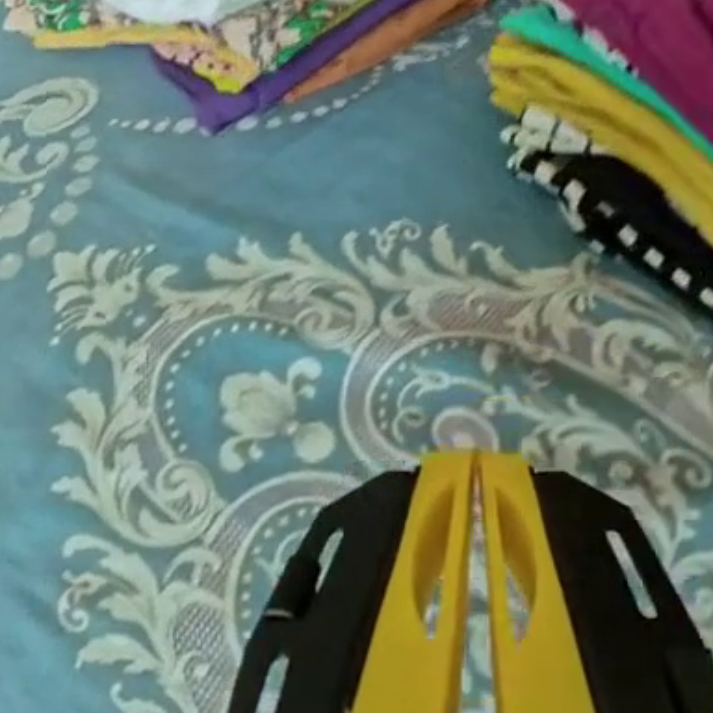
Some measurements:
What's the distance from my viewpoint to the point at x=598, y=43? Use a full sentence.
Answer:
The distance between the lens and the point at x=598, y=43 is 30 cm.
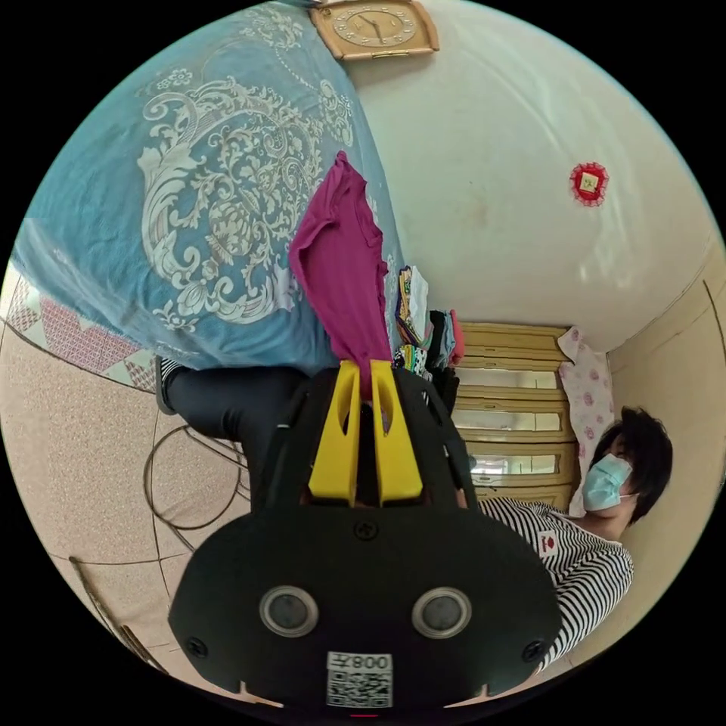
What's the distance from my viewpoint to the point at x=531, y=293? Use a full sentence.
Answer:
The distance between the lens and the point at x=531, y=293 is 178 cm.
